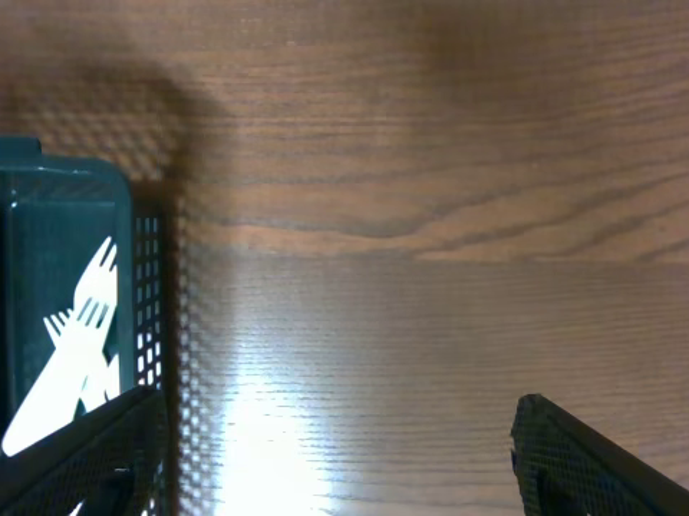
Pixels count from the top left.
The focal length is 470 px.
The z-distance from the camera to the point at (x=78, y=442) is 66 mm.
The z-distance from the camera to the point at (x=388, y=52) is 289 mm.
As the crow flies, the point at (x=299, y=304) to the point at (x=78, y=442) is 233 mm.
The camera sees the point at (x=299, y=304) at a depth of 299 mm.
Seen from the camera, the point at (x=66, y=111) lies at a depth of 288 mm.
